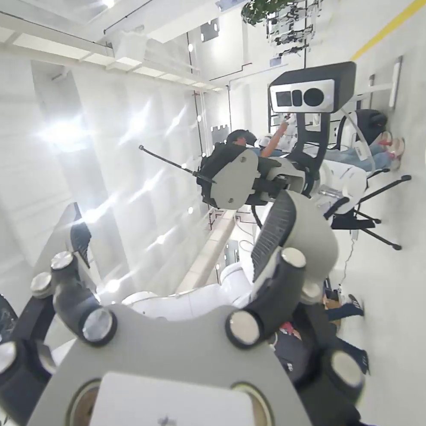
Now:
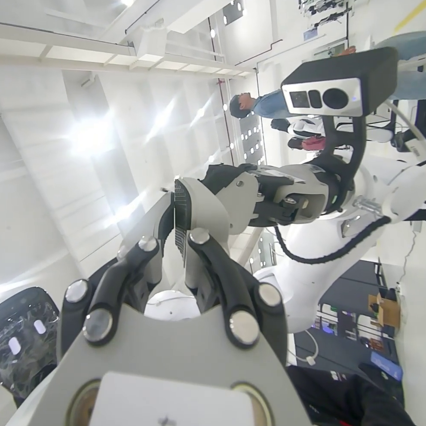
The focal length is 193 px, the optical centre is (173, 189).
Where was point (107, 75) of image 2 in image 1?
[82, 72]
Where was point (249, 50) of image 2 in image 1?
[223, 69]
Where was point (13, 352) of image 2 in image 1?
out of view
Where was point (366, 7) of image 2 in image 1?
[319, 46]
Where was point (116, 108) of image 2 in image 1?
[89, 107]
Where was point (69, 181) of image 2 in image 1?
[30, 180]
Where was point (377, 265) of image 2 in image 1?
hidden
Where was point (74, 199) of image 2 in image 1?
[35, 200]
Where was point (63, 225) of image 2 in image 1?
[20, 228]
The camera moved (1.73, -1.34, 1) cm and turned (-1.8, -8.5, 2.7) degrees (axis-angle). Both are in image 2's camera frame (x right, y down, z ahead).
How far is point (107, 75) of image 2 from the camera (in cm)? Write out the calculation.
Same point in image 1: (82, 72)
Lens distortion: small
Without the rotation = (82, 72) rotated by (1.8, 8.5, -2.7) degrees = (108, 74)
Disparity in x = 108 − 107 = 1 px, too small to triangulate
Depth by eye ≈ 460.1 cm
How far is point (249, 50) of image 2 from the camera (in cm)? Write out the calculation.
Same point in image 1: (223, 69)
Lens distortion: small
Without the rotation = (223, 69) rotated by (1.8, 8.5, -2.7) degrees = (250, 51)
Disparity in x = 250 − 249 = 1 px, too small to triangulate
Depth by eye ≈ 623.0 cm
